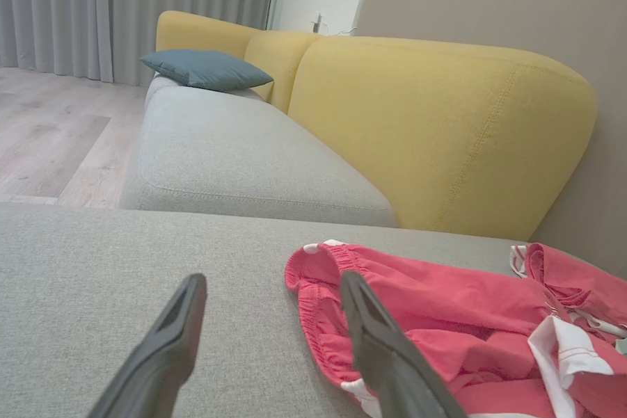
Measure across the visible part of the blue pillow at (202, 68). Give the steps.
Real size ≈ 66.3 cm
Edge pixels: (141, 58), (272, 80)
Size in pixels = sqrt((272 - 141)^2 + (80 - 58)^2) = 133 px
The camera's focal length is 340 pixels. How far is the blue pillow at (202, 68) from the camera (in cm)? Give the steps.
Depth = focal length * real size / size in pixels = 340 * 66.3 / 133 = 169.5 cm
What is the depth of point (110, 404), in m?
0.063
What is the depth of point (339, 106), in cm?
111.6
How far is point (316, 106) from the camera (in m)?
1.294
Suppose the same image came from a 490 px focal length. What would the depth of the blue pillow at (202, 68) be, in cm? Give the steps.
Depth = focal length * real size / size in pixels = 490 * 66.3 / 133 = 244.3 cm
